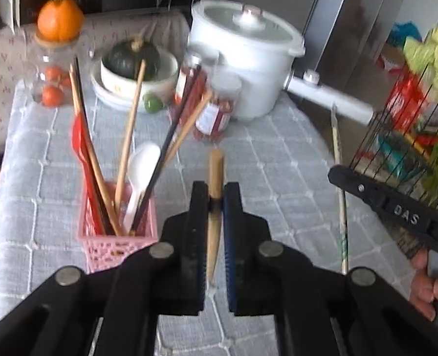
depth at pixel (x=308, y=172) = 54.7cm.
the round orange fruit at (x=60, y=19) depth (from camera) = 37.1cm.
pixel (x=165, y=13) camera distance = 68.8cm.
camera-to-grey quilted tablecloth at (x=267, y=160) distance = 54.1cm.
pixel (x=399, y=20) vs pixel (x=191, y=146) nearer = Pixel (x=191, y=146).
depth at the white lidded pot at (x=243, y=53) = 47.7cm.
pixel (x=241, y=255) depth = 8.1cm.
